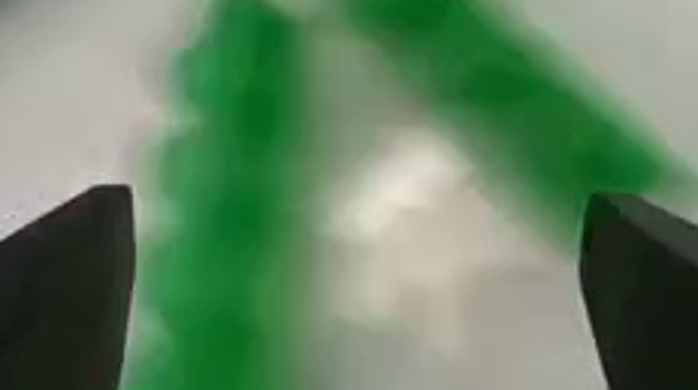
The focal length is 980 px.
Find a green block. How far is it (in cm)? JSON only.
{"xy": [545, 131], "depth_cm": 27.7}
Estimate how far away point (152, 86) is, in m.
0.32
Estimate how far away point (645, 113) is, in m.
0.28
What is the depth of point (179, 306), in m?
0.29
